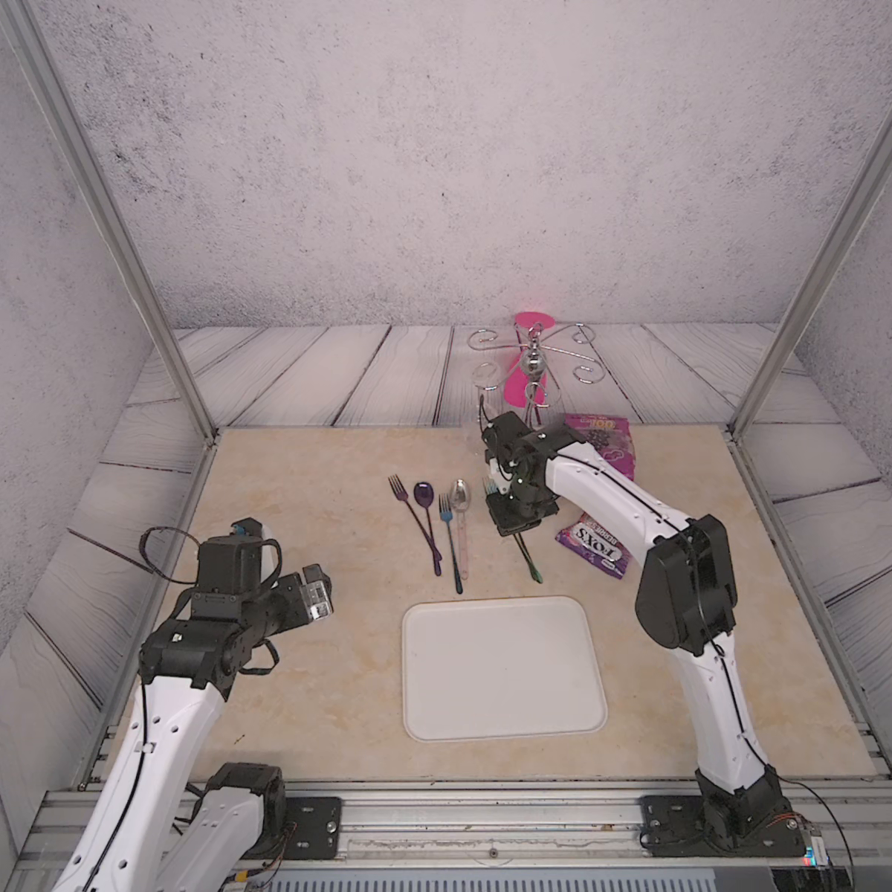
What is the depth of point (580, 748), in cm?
81.5
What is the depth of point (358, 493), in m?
1.126
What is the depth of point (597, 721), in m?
0.833
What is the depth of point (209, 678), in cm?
49.6
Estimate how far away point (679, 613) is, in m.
0.571
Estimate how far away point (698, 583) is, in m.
0.604
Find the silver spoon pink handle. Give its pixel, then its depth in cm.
(459, 495), 109.3 cm
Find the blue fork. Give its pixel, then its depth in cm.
(445, 501), 110.0 cm
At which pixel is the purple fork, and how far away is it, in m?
(396, 485), 1.129 m
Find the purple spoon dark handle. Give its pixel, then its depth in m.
(424, 492), 1.109 m
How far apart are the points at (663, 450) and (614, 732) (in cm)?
62.4
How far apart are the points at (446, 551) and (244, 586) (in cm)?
49.4
